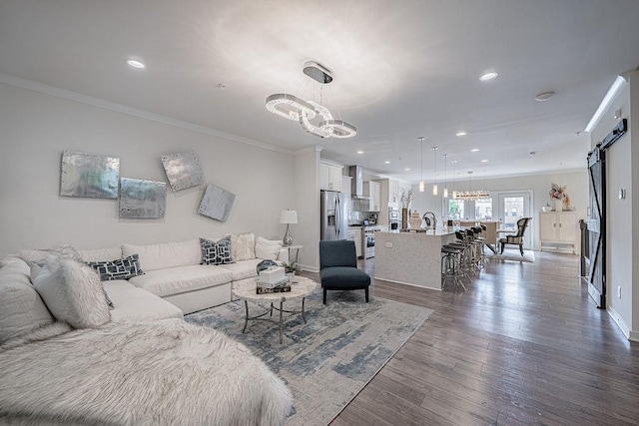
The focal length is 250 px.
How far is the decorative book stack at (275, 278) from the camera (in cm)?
265.8
